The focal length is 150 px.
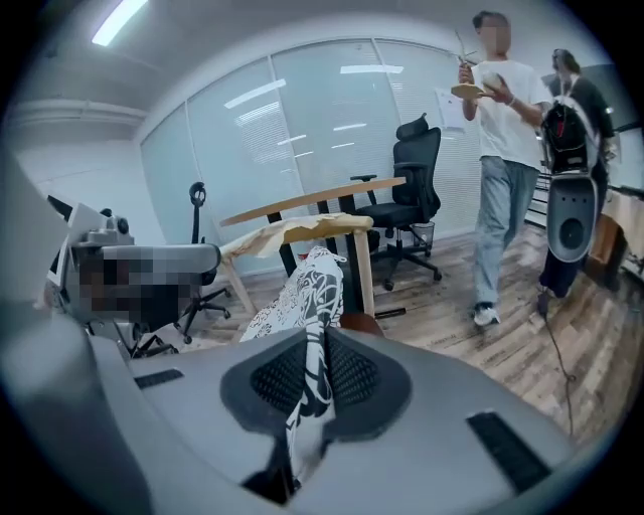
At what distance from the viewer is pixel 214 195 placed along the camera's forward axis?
4.530ft

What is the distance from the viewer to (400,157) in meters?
1.074

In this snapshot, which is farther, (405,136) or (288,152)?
(288,152)

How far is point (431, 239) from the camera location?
1.311 metres

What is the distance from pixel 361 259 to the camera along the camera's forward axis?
324mm

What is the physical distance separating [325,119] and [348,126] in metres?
0.218

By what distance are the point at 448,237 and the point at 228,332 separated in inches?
92.19

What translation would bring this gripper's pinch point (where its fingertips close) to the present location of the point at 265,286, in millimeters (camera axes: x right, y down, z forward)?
(-574, 271, 1326)

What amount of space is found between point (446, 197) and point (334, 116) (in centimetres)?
139.3

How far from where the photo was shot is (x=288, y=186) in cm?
135.4

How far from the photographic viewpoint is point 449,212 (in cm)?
137.0

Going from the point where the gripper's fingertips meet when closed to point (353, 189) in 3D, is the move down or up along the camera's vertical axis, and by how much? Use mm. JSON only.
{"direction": "up", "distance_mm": 224}

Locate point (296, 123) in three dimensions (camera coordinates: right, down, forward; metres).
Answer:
(-0.247, -1.187, 1.114)

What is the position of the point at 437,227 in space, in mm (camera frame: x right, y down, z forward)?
(1269, -289, 1449)

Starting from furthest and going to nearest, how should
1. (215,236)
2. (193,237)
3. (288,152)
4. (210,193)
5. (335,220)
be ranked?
(215,236)
(210,193)
(288,152)
(193,237)
(335,220)

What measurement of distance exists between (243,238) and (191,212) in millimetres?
1825

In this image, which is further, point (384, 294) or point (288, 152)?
point (288, 152)

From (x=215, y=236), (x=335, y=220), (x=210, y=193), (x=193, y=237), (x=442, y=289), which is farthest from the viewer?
(x=215, y=236)

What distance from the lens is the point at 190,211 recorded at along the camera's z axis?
1.443 m

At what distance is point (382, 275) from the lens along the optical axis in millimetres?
1186

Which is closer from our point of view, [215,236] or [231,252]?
[231,252]

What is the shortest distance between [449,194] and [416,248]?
803 mm

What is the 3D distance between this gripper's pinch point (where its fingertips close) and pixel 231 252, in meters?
0.325

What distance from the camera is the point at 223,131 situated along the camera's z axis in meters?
1.112

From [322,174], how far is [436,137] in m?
0.963

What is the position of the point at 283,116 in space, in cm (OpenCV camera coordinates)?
(-37.0, -126.4, 108.2)

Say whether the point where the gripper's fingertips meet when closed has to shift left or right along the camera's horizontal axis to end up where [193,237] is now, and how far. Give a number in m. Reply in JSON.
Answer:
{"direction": "left", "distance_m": 0.983}
